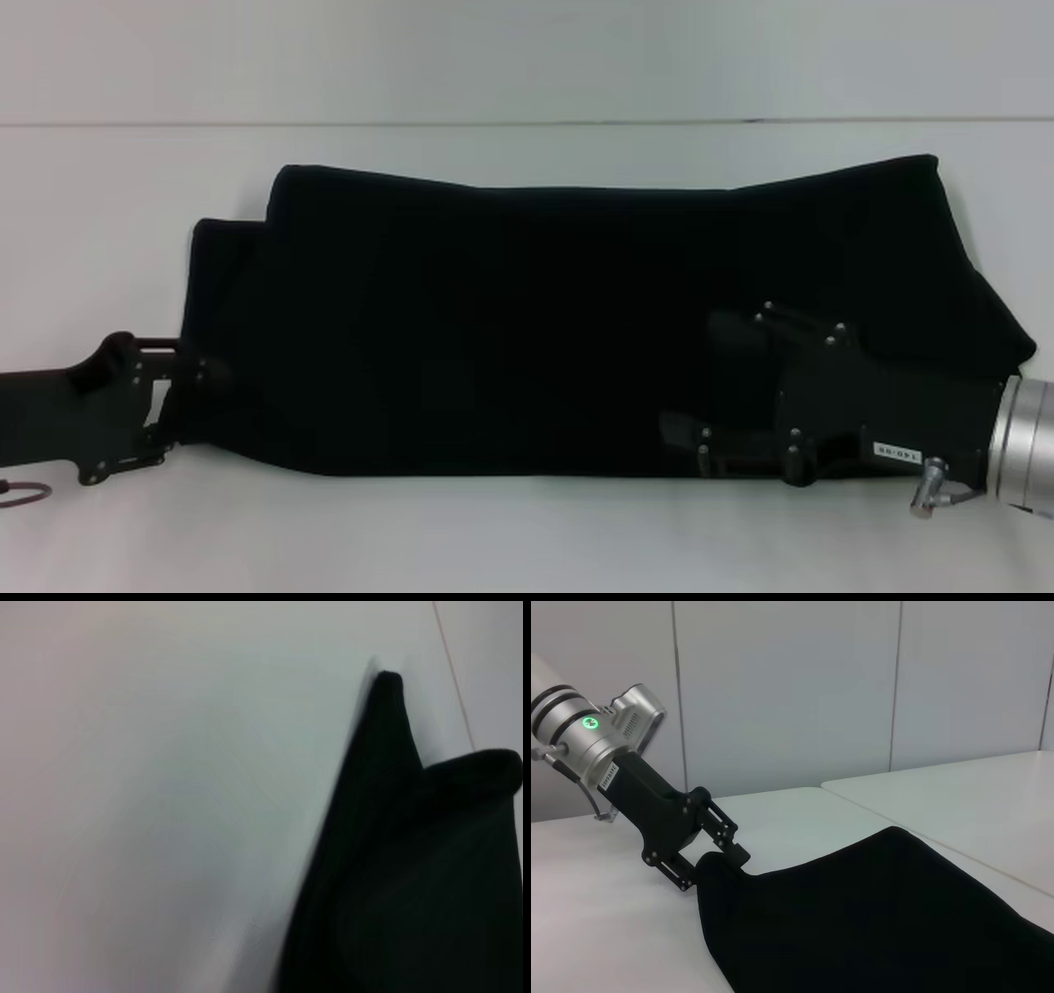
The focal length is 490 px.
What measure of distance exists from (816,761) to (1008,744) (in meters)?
0.46

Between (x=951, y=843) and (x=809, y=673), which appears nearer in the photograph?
(x=951, y=843)

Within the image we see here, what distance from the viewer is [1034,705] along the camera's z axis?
108.8 centimetres

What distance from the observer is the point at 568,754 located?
17.87 inches

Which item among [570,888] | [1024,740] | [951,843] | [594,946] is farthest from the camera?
[1024,740]

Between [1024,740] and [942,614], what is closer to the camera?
[942,614]

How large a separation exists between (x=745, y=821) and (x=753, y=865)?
0.500ft

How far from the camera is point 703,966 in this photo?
14.76 inches

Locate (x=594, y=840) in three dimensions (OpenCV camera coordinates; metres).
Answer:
(-0.251, 0.053, 0.620)

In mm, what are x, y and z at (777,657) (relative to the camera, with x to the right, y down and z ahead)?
(-34, -237, 835)

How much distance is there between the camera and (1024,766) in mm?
1000

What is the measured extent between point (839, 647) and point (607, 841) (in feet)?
1.68

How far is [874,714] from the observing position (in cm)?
94.0

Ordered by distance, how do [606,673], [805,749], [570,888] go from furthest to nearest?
[805,749] → [606,673] → [570,888]

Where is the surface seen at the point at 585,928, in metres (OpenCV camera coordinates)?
(-0.181, 0.111, 0.426)

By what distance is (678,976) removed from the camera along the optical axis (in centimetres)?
36.3

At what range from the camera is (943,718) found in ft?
3.30

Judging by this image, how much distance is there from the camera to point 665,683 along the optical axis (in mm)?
781

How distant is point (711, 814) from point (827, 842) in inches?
7.94

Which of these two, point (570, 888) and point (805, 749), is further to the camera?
point (805, 749)

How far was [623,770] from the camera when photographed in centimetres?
44.9

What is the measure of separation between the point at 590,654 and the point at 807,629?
1.136ft

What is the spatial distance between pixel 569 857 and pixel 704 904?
0.22 meters
